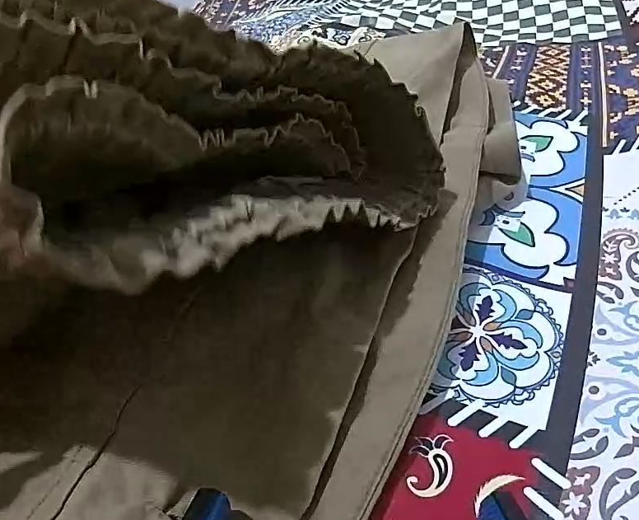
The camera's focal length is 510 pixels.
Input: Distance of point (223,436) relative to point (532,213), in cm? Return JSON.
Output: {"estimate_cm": 16.7}
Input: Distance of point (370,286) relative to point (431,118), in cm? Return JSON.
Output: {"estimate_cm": 11.0}
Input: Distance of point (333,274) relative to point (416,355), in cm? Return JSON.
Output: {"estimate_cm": 3.7}
